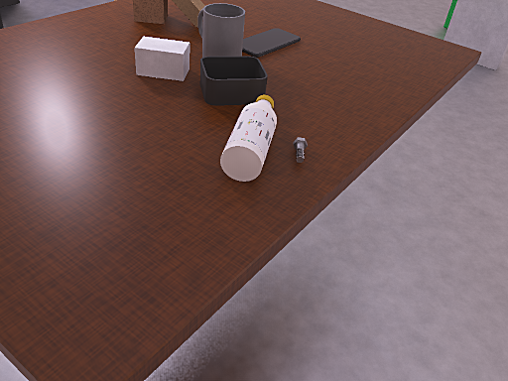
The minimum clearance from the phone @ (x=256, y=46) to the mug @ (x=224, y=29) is 0.02 meters.
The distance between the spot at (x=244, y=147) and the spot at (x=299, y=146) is 0.12 meters.
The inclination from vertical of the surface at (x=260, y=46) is 90 deg.
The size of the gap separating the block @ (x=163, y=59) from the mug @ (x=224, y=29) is 0.04 meters.
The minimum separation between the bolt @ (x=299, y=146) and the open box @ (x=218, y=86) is 0.14 meters.
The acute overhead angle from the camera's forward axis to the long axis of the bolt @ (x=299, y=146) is 1 deg.
